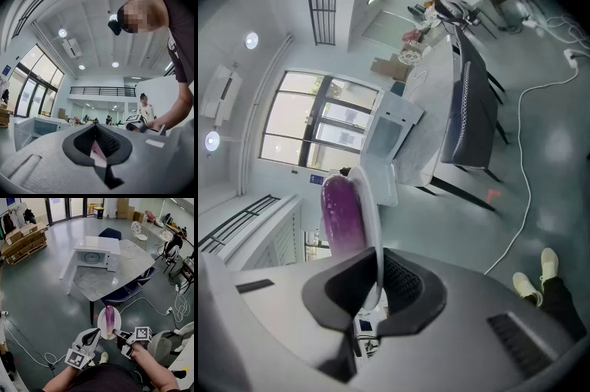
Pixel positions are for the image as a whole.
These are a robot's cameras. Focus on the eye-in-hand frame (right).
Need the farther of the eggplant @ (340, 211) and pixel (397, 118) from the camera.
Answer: pixel (397, 118)
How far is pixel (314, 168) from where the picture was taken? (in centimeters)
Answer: 329.8 centimeters
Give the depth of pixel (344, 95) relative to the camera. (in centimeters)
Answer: 289.4 centimeters
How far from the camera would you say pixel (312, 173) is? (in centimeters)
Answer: 318.8 centimeters
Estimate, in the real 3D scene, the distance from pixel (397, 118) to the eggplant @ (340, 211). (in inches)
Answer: 27.0 inches
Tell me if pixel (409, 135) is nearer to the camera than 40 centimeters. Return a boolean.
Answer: false
